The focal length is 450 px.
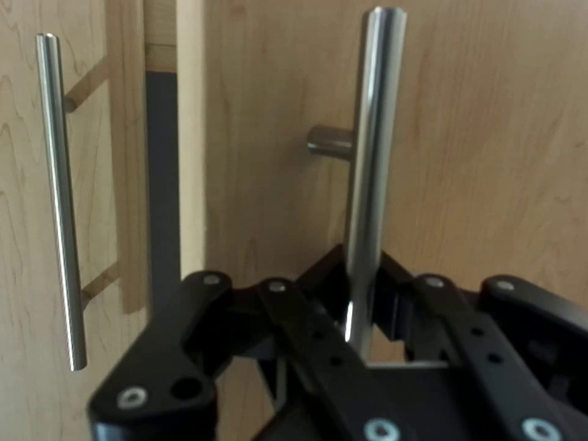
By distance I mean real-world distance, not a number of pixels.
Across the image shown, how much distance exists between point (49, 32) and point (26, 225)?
12.3cm

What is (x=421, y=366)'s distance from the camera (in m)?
0.097

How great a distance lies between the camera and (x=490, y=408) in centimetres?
7.6

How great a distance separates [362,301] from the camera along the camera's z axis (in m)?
0.145

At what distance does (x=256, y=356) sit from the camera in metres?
0.123

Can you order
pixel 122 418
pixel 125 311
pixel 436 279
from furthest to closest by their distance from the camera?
pixel 125 311 > pixel 436 279 > pixel 122 418

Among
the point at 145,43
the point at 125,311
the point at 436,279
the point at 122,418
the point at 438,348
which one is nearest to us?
the point at 122,418

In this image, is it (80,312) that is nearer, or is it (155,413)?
(155,413)

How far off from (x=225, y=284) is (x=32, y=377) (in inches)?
11.21

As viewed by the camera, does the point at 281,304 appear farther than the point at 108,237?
No

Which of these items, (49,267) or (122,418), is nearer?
(122,418)

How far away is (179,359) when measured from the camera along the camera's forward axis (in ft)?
0.308

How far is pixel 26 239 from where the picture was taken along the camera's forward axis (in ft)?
0.960

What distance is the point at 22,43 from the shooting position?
0.846 ft

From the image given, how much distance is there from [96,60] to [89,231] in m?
0.111

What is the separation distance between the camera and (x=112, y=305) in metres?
0.319

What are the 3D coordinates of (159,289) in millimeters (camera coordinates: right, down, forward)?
(-102, 52, 337)

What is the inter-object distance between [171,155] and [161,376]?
9.31 inches

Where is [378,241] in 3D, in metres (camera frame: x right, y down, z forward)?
(0.026, 0.006, 0.141)

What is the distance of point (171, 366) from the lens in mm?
92

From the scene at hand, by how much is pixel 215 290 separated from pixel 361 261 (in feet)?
0.154

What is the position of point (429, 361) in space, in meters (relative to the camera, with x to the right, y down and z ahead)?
(0.030, 0.032, 0.103)
